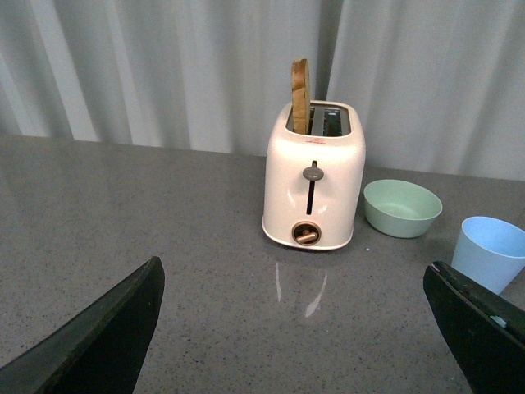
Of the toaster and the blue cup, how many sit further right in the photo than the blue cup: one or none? none
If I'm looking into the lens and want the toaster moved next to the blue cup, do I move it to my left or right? left
